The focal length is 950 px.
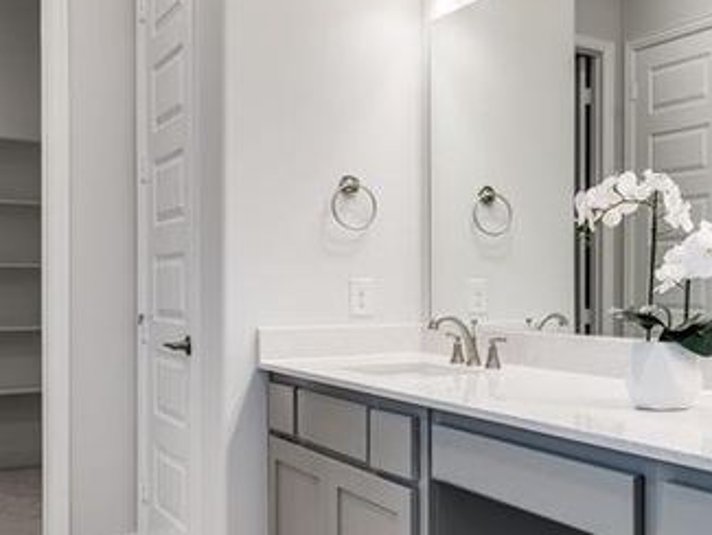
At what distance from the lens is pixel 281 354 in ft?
9.61

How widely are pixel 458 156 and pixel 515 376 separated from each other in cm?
83

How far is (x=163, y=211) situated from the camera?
354 centimetres

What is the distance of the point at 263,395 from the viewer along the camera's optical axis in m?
2.95

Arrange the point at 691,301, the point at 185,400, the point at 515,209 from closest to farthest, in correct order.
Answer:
1. the point at 691,301
2. the point at 515,209
3. the point at 185,400

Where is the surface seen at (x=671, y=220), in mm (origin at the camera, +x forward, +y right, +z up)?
(2026, 704, 107)

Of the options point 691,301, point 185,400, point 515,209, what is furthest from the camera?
point 185,400

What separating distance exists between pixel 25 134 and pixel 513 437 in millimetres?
4785

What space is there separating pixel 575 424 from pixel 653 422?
16cm

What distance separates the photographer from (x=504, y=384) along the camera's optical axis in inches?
88.3

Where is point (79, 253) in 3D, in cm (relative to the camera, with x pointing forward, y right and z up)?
(382, -94, 5)

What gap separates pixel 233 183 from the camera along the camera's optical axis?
9.52 feet

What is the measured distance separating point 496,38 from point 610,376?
3.59 feet

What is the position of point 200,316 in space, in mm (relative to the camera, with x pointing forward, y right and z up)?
(3093, -436, -151)

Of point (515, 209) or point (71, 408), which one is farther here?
point (71, 408)

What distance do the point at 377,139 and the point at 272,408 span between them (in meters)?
0.91

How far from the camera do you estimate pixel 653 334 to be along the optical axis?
183 centimetres

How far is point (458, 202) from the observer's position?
298 centimetres

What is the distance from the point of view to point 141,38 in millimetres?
3827

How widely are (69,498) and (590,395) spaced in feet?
7.62

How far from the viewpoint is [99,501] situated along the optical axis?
380 cm

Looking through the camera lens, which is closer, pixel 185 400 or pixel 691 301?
pixel 691 301
